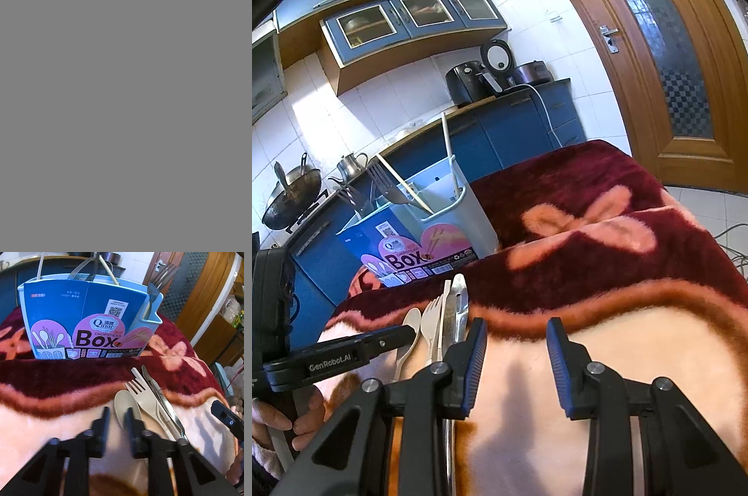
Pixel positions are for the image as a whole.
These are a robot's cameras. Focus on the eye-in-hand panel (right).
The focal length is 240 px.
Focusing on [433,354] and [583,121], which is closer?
[433,354]

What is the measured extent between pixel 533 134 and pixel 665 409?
3.932 ft

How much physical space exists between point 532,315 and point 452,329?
2.77 inches

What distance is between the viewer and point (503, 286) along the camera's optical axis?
0.205 meters

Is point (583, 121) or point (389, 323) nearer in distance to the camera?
point (389, 323)

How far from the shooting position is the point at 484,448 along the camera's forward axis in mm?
96

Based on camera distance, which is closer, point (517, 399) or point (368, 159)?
point (517, 399)

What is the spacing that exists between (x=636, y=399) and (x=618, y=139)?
5.034 ft

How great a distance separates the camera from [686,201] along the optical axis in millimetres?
966

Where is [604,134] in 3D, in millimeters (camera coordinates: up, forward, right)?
(743, 1257, 646)

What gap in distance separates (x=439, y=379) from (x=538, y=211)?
25.1 cm

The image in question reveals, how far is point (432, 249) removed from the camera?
0.833 ft

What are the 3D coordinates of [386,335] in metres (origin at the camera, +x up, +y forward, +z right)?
(-0.073, 0.175, -0.099)

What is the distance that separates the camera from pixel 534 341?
14.5cm

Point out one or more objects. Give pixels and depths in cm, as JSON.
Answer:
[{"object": "spoon", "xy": [413, 316], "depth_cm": 22.4}, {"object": "box", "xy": [423, 236], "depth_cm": 24.1}]

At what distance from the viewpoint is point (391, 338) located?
178 mm

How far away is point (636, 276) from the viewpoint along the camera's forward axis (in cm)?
14.5

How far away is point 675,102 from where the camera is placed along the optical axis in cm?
78.6
